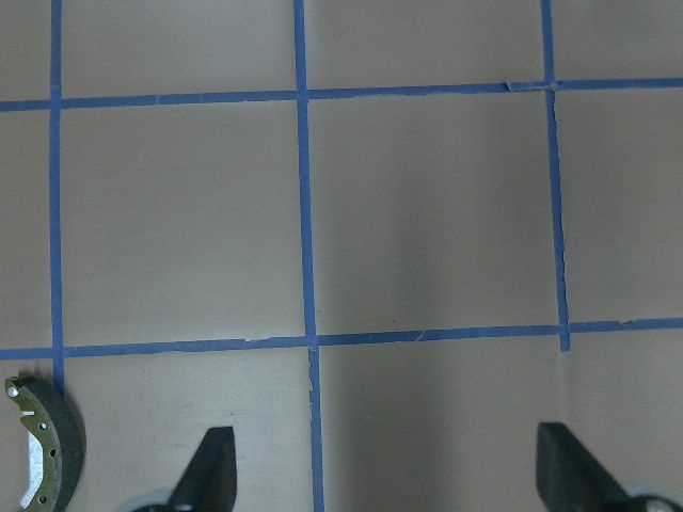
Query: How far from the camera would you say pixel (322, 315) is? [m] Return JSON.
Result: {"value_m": 0.475}
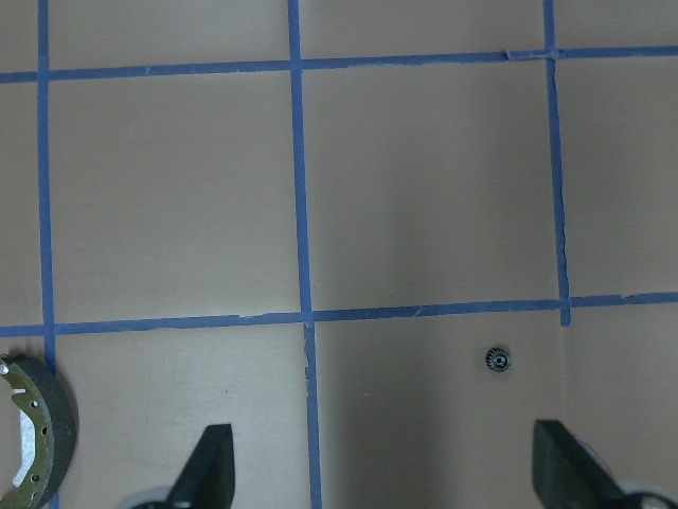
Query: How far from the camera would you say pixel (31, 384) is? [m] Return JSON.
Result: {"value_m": 0.430}
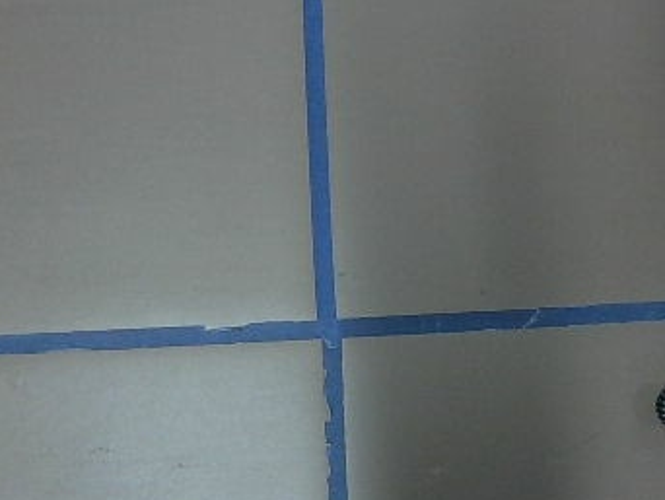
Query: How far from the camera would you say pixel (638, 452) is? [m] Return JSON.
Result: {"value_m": 0.455}
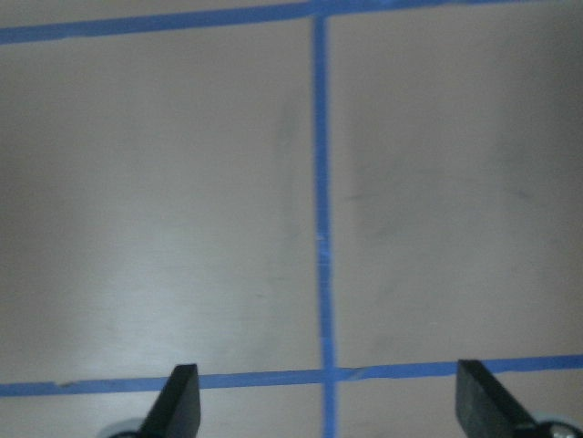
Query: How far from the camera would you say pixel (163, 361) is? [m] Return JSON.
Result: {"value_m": 0.291}
